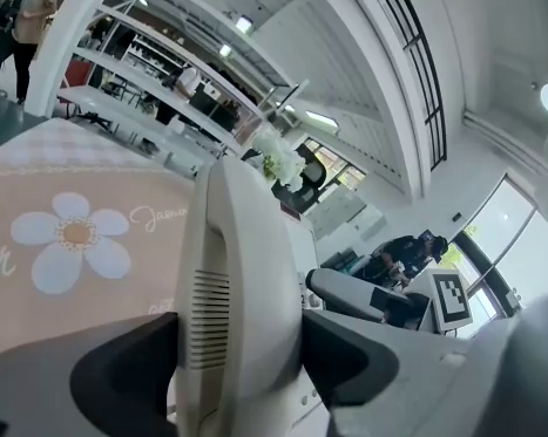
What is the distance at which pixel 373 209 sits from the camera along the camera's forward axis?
3.359 meters

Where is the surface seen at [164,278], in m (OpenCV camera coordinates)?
(-0.163, 0.092, 0.228)

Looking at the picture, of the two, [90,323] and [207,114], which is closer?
[90,323]

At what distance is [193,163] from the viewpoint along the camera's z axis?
168.0 centimetres

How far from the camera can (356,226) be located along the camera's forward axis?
343.5 cm

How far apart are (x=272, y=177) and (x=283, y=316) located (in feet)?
1.244

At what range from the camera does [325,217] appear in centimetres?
393.8

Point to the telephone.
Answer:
(230, 307)

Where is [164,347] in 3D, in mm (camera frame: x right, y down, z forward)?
(-54, 69, 69)

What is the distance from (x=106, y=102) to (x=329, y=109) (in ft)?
11.796

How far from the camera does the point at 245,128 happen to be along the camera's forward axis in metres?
2.044

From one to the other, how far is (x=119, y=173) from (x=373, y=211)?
3803 mm

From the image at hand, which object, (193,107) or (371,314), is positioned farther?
(193,107)

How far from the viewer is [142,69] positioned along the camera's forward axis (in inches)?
131.65

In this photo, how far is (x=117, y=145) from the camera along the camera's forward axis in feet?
1.102

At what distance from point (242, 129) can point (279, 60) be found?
2380 mm

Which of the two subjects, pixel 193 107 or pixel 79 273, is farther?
pixel 193 107

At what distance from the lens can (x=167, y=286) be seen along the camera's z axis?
0.222 metres
